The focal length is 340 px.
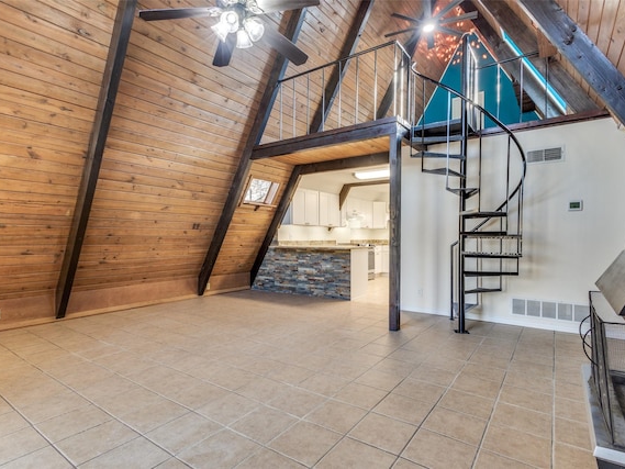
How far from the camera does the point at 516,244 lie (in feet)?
13.5

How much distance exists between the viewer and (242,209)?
569cm

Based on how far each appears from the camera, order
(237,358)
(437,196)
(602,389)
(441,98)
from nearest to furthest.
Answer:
(602,389) < (237,358) < (437,196) < (441,98)

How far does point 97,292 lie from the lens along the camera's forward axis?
199 inches

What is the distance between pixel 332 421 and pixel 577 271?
3.40 metres

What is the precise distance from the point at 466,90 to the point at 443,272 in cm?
230

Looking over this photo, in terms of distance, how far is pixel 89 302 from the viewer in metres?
4.96

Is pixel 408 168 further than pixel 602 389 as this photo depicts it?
Yes

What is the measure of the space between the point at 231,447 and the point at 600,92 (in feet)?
11.5

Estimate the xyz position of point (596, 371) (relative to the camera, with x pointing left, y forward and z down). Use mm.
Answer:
(-1754, 2049, 845)

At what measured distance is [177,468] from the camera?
171 centimetres

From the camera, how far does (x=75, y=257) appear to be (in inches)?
165

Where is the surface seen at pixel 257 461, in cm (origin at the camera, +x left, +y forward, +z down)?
(27, 174, 115)

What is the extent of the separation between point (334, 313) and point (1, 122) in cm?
412

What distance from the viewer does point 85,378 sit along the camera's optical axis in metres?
2.82

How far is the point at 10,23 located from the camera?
2743 millimetres

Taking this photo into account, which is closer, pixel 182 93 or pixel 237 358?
pixel 237 358

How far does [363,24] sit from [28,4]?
408cm

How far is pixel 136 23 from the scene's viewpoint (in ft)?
10.7

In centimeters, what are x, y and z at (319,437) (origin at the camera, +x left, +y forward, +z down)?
(-4, 194, 115)

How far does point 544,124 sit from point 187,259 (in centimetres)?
540

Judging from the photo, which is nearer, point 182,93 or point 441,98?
point 182,93

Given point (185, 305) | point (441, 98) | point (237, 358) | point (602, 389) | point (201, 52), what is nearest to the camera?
point (602, 389)
